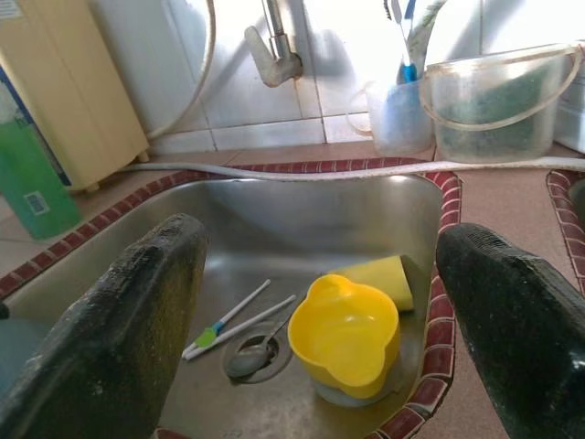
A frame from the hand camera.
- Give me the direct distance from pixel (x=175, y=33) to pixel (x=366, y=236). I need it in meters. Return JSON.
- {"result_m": 0.389}
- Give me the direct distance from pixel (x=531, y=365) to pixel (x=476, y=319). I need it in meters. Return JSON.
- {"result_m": 0.017}
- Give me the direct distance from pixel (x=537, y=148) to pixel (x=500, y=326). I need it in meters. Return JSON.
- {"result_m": 0.309}
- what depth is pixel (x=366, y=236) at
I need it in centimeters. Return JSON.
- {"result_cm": 45.6}
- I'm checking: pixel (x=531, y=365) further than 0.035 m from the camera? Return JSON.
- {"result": true}
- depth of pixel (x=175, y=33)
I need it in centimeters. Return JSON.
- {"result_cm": 51.9}
